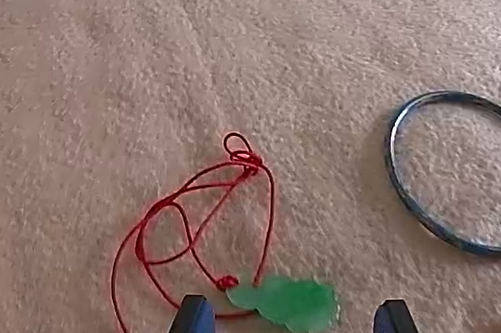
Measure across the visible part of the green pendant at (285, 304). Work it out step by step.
True size: about 3.1 cm
Opposite edges: (228, 297), (338, 312)
Size in the image = sqrt((338 - 228)^2 + (312 - 297)^2) = 111 px
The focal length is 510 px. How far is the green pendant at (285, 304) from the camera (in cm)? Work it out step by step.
Distance from the camera = focal length * true size / size in the image = 510 * 3.1 / 111 = 14.2 cm
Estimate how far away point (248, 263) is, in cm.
14.5
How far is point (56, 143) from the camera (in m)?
0.16
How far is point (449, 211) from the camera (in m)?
0.16
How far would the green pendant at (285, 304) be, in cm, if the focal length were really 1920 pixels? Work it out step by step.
Distance from the camera = focal length * true size / size in the image = 1920 * 3.1 / 111 = 53.6 cm
